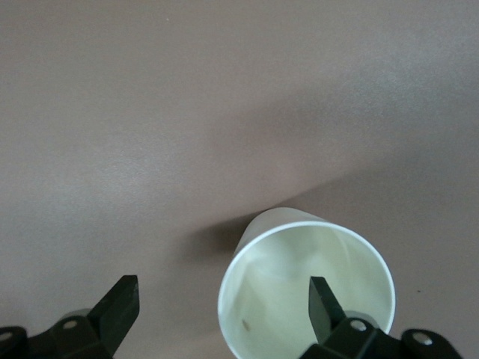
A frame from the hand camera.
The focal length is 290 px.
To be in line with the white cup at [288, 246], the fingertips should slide 0.043 m right.
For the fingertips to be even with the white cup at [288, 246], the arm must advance 0.044 m.
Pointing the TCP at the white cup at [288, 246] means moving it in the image up.
